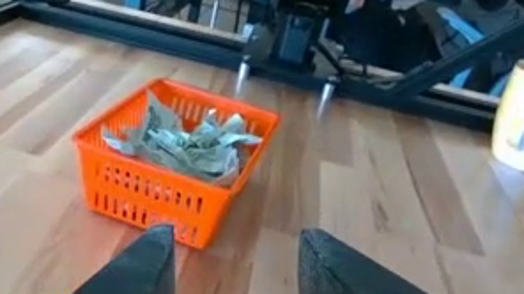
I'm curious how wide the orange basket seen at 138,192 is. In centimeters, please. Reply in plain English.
The width across the orange basket seen at 138,192 works out to 11.4 centimeters.
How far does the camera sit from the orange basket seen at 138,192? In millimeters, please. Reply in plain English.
The camera sees the orange basket seen at 138,192 at a depth of 369 millimeters.
